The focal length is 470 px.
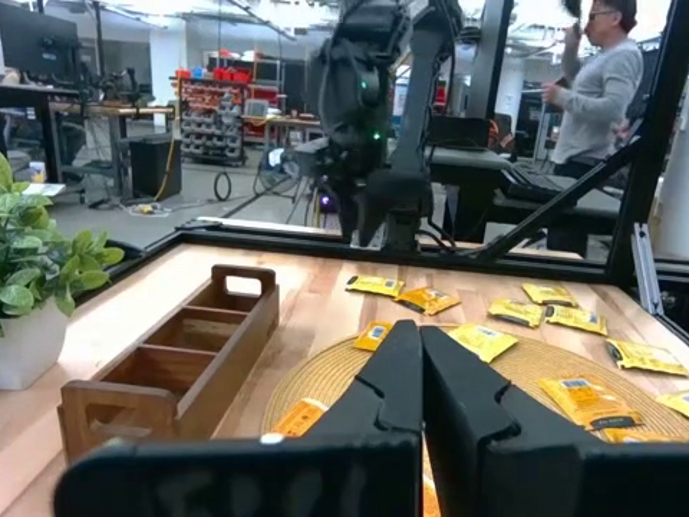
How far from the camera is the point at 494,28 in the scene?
1.08 metres

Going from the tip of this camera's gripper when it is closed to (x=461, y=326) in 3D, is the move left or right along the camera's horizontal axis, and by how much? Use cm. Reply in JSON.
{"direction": "right", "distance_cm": 12.9}

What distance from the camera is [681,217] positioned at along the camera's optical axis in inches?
119.02

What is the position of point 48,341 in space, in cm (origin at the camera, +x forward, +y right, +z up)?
(45.0, -27.4, -7.7)

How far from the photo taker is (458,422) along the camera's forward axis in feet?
0.23

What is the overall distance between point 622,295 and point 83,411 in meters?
0.73

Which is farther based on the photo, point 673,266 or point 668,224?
point 668,224

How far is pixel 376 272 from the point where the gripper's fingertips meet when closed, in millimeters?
636

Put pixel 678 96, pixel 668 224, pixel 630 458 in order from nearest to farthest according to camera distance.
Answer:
pixel 630 458
pixel 678 96
pixel 668 224

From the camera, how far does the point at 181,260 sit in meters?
0.73

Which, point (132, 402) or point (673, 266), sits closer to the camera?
point (132, 402)

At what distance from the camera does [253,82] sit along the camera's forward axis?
4479 millimetres

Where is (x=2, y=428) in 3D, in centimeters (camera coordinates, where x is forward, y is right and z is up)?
(39.0, -27.3, -13.6)

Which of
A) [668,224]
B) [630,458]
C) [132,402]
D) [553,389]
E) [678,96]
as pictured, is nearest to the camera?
[630,458]

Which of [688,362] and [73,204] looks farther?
[73,204]

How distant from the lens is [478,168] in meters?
0.99

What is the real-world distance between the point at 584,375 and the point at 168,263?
1.925 feet

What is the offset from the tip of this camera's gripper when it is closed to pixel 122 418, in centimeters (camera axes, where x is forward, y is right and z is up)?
(23.2, -17.6, -9.4)

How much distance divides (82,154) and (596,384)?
443.0 centimetres

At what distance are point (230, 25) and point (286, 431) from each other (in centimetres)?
477.8

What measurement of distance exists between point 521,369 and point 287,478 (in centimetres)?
50.4

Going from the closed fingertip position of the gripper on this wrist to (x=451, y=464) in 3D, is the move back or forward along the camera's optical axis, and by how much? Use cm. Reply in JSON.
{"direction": "back", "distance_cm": 3.5}

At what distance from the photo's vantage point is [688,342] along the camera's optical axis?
573mm

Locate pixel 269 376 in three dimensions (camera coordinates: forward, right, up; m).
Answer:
(0.468, -0.074, -0.118)

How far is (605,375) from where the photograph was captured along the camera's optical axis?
19.16 inches

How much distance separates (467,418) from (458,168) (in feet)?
3.23

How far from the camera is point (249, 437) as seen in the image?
383mm
